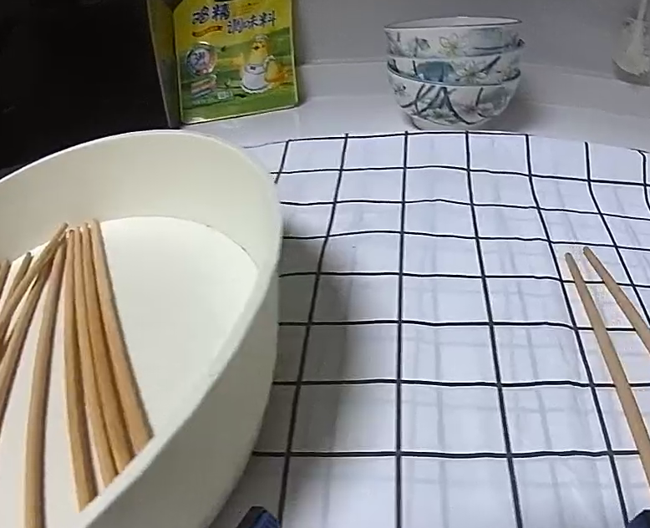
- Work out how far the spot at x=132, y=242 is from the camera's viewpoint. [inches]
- 12.2 inches
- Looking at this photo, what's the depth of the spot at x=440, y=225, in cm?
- 32.4 centimetres
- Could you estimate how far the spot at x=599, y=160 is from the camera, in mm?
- 352 millimetres
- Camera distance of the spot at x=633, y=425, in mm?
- 191 millimetres
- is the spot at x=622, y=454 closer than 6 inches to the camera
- No
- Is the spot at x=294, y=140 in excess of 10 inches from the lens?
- Yes
